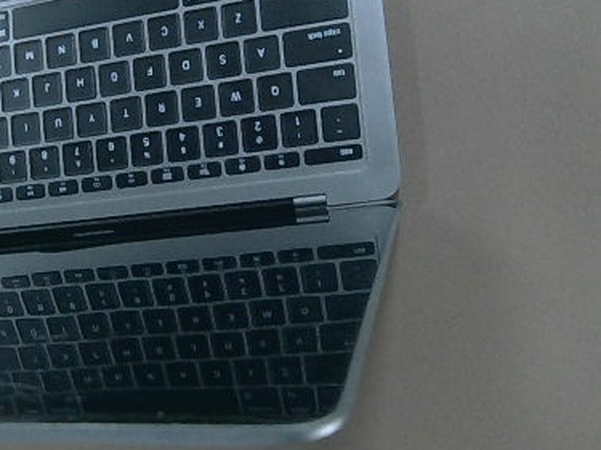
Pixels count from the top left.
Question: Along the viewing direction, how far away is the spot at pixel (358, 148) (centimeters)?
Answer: 34

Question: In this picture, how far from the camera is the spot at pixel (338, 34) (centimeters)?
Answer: 34

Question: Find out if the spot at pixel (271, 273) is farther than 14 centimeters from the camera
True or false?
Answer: true

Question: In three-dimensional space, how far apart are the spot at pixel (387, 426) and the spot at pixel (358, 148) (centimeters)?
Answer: 13

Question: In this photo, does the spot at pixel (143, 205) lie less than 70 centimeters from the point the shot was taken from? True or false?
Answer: true

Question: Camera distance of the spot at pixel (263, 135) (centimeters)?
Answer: 35

